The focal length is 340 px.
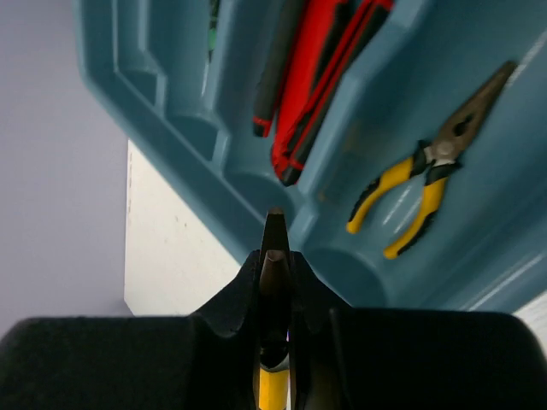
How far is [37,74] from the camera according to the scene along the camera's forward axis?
458mm

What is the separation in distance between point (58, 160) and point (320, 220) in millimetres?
498

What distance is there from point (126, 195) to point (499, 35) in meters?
0.697

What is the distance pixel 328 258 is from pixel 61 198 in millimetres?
547

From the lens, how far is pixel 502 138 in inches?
8.33

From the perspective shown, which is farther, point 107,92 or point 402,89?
point 107,92

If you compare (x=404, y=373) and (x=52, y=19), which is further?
(x=52, y=19)

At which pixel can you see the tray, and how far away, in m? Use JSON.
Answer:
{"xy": [171, 102], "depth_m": 0.402}

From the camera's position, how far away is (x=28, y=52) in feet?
1.426

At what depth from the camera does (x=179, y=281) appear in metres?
0.664

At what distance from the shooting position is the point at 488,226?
23.1 centimetres

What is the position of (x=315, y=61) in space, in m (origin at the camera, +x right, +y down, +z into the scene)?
(0.028, -0.108, 0.247)

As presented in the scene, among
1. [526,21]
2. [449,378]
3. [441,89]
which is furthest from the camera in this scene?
[441,89]

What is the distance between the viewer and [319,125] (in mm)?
240

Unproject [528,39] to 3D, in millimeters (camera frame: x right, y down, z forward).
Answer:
(143, -95, 189)

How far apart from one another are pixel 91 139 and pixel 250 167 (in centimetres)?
37.0

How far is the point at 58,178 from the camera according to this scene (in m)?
0.587

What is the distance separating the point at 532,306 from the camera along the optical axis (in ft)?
0.787
